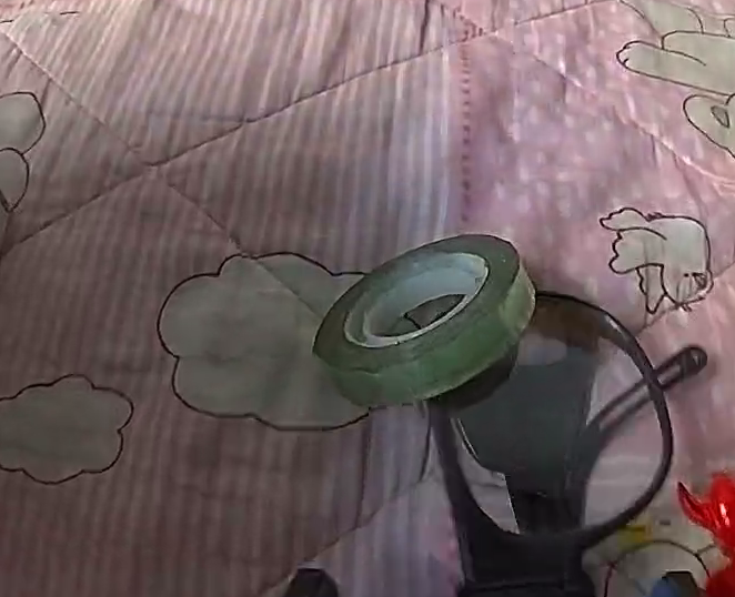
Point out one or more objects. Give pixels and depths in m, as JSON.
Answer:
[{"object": "green tape roll", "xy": [426, 332], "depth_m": 0.137}]

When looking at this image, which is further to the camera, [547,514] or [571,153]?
[571,153]

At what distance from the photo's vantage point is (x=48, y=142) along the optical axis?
7.73 inches

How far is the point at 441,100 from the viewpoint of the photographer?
0.206m

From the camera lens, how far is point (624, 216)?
187mm

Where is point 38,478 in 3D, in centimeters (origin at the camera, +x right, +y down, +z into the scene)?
(-7.9, 3.9, 14.4)

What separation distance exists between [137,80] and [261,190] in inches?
2.71

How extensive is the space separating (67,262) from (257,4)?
117mm

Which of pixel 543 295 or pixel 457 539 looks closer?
pixel 457 539

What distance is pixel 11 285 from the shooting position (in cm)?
17.0

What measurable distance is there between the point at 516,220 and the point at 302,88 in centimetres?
8.0

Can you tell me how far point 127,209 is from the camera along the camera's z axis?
0.183m

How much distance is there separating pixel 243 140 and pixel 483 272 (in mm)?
90

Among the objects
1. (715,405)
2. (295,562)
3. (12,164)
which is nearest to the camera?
(295,562)

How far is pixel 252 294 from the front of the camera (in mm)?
169

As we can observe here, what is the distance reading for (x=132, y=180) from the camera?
0.188 meters

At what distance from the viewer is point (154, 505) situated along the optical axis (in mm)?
142

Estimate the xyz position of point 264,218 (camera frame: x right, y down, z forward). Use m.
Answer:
(-0.028, -0.022, 0.181)
